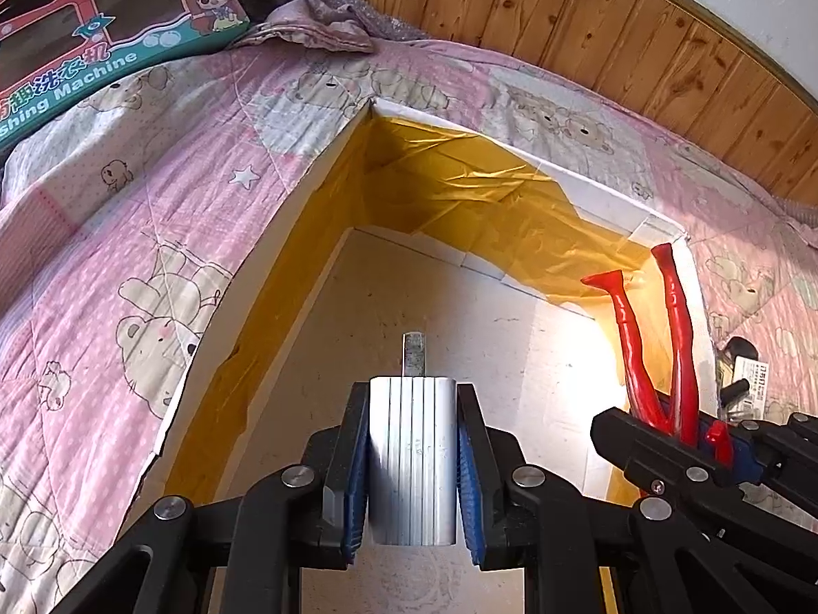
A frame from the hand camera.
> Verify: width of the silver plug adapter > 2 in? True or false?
False.
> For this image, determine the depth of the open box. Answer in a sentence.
It's roughly 8.0 in from the lens.
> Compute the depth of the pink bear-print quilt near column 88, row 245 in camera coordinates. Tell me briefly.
Depth: 10.7 in.
